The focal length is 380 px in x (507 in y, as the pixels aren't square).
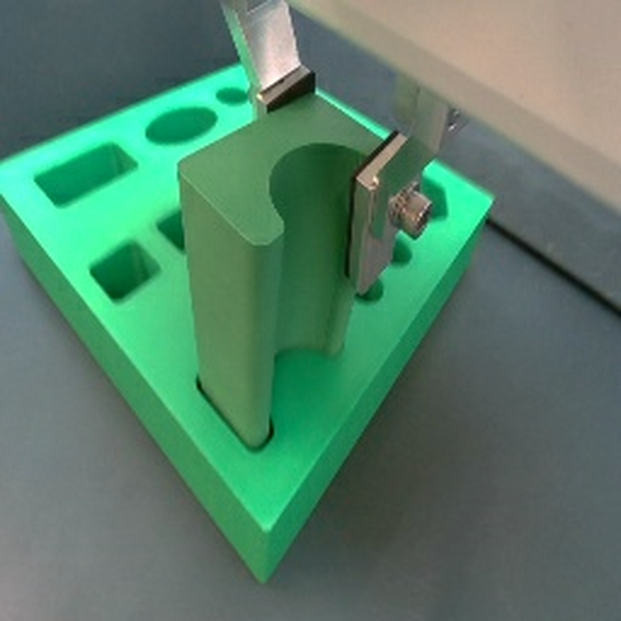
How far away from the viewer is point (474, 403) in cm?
23.3

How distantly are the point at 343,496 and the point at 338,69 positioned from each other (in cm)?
34.3

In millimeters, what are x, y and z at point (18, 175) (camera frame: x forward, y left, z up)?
(225, 172, 61)

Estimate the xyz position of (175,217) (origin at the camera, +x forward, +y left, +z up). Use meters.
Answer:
(0.225, 0.076, 0.042)

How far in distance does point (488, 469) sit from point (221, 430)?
153 mm

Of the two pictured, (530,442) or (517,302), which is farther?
(517,302)

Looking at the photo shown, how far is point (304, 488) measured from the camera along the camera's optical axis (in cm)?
14.8

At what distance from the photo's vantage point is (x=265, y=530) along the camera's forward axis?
13.1 centimetres

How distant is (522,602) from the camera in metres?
0.176

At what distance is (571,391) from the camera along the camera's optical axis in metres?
0.247

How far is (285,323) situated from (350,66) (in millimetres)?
314

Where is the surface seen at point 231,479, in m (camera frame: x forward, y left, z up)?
(0.138, 0.026, -0.046)

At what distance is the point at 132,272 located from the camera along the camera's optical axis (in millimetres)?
212

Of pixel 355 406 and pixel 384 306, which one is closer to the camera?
pixel 355 406

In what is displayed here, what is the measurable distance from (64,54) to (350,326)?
0.989 ft

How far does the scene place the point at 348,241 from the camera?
0.427 feet

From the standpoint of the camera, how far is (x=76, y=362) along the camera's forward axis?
218 mm

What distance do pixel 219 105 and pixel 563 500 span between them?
0.301 meters

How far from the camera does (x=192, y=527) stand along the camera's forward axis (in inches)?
6.99

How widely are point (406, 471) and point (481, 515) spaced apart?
0.041 m

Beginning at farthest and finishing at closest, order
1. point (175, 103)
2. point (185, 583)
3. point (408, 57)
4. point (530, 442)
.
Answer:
point (175, 103) → point (530, 442) → point (185, 583) → point (408, 57)

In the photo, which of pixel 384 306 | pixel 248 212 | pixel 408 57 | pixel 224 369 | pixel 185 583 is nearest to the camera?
pixel 408 57

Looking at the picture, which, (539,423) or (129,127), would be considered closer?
(539,423)
